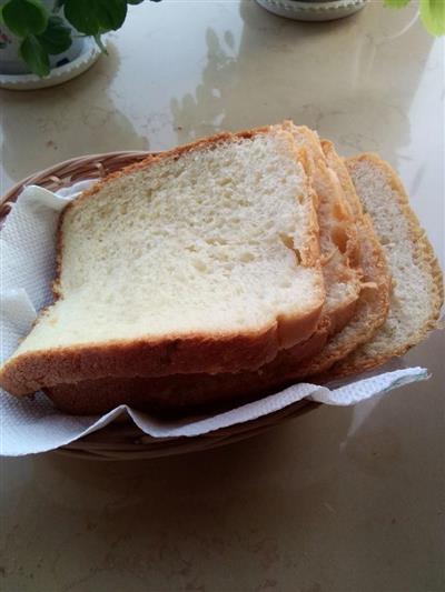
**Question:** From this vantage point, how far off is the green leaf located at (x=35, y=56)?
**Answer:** About 60.6 cm

